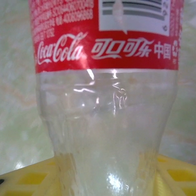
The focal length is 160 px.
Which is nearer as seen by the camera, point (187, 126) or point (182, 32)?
point (187, 126)

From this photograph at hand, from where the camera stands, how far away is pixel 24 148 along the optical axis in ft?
0.855

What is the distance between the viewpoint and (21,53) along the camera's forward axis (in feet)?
1.074

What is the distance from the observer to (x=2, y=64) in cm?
32.4

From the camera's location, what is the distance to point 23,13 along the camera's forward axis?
36.5cm

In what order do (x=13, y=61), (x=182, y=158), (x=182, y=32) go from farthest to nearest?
(x=13, y=61) > (x=182, y=32) > (x=182, y=158)

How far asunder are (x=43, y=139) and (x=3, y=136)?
0.072 meters

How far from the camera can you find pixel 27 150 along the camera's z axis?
259 mm

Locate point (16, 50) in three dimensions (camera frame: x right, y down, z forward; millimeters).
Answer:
(-168, -98, 331)

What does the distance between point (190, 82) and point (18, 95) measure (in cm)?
30.5

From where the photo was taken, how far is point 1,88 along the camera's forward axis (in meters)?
0.304

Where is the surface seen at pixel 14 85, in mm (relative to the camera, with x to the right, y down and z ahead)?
(-157, -23, 303)

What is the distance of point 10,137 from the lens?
270 mm

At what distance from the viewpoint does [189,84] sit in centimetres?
26.2

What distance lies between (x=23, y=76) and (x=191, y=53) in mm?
316

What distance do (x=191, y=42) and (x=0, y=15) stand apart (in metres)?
0.418
